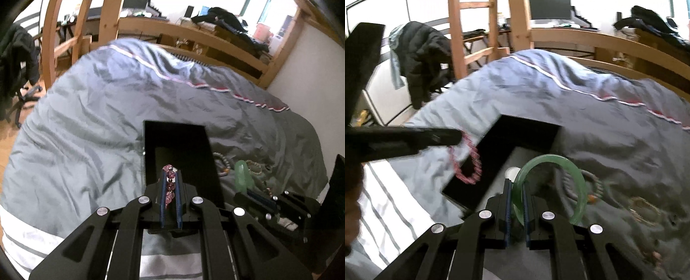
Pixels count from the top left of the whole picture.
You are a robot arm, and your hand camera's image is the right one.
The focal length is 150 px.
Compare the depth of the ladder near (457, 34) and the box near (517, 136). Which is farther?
The ladder is the more distant one.
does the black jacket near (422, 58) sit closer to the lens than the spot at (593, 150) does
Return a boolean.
false
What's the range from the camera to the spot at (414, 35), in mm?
It's 831 millimeters away.
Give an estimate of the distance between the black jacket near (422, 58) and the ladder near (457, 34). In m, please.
Straight line: 0.738 meters.
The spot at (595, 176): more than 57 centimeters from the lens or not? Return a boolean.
false
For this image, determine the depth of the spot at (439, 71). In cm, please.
Somewhere near 117.1 centimeters.
